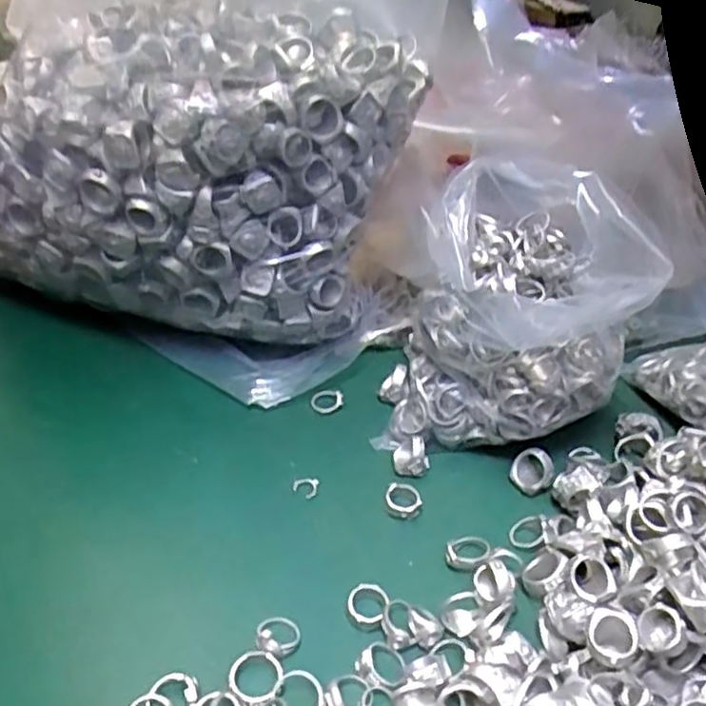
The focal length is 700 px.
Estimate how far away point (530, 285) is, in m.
0.395
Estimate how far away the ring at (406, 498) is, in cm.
42.2
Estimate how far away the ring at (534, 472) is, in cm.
44.4
